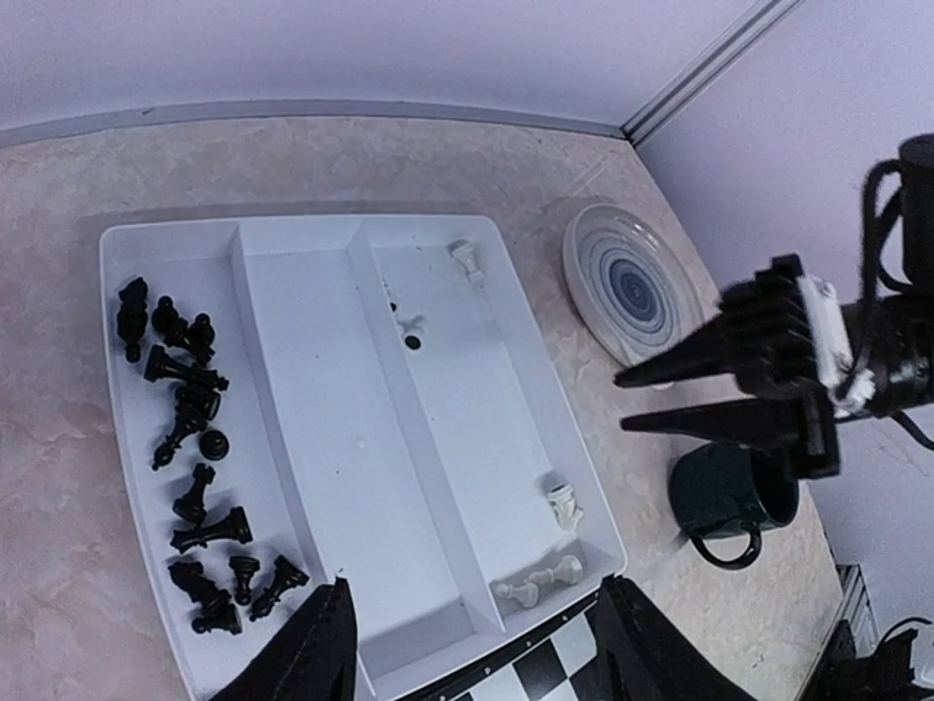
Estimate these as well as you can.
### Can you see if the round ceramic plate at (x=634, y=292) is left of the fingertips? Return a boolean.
False

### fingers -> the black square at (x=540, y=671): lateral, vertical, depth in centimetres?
right: 4.2; down: 20.1; forward: 9.2

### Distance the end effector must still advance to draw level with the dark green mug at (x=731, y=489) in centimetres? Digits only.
20.9

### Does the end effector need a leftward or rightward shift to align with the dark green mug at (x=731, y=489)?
right

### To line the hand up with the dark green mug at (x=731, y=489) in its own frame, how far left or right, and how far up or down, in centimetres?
right: 20.5; down: 16.6

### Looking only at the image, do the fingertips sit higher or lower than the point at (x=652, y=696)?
Higher

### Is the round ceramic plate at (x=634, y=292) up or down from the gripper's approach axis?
down

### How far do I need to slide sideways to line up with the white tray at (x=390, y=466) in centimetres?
left: 4.6

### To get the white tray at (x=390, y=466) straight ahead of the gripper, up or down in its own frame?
down

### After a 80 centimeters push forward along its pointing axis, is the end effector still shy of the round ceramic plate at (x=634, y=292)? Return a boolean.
False

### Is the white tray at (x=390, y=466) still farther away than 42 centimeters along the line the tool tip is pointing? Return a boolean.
False

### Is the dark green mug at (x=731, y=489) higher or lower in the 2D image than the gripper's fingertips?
Higher

